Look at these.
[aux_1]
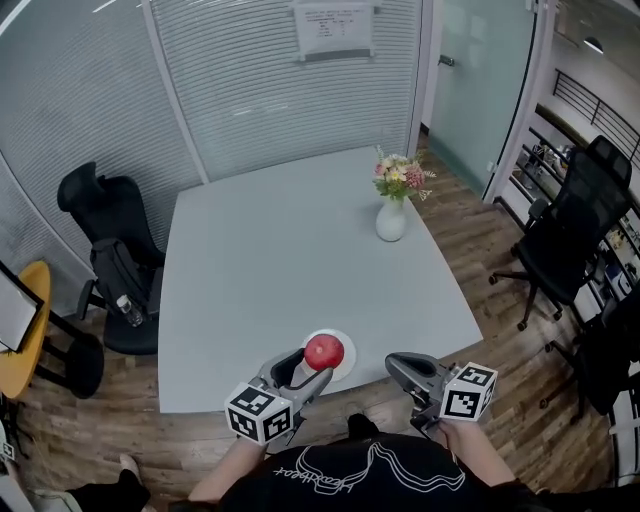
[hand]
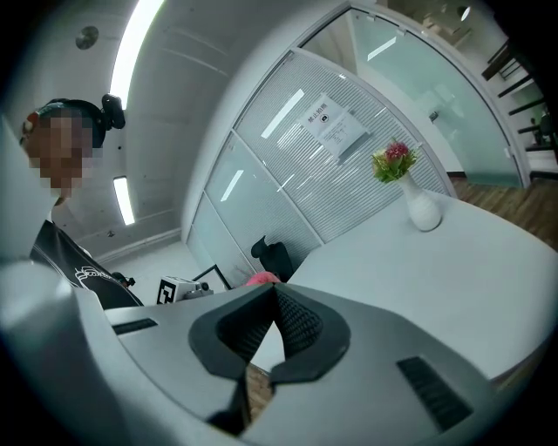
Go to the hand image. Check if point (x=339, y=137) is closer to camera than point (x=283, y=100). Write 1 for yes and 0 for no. 1
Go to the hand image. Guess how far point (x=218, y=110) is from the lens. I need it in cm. about 144.4cm
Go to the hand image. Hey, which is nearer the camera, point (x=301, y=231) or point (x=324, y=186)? point (x=324, y=186)
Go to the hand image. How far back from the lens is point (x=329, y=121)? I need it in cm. about 85.6cm
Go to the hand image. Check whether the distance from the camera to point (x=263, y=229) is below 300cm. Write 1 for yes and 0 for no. 1
